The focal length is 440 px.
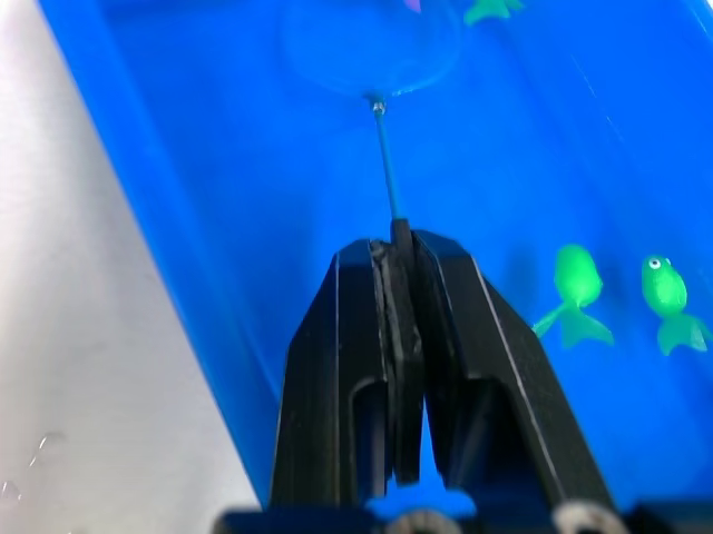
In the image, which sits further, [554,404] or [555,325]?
[555,325]

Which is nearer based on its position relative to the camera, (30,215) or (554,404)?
(554,404)

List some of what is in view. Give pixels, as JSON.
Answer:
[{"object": "net", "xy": [384, 167]}]

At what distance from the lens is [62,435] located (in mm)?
129

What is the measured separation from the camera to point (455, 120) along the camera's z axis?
0.18 meters

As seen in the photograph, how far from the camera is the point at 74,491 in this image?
12.5 cm

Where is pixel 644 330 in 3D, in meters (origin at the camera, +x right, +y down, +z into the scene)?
(0.114, 0.027, 0.170)

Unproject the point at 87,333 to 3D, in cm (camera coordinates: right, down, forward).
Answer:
(-8.6, 2.2, 13.8)

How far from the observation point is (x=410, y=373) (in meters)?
0.06

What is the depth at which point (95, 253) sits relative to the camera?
14.5cm

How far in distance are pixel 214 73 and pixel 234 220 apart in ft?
0.17

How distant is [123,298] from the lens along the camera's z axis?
0.14 metres

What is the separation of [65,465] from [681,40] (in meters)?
0.26

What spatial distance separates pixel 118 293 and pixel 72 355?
0.02 metres

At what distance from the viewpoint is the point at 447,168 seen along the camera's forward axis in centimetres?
17.7

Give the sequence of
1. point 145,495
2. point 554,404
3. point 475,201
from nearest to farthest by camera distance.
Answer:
point 554,404, point 145,495, point 475,201

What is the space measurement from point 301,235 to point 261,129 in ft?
0.14

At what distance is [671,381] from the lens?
0.17 m
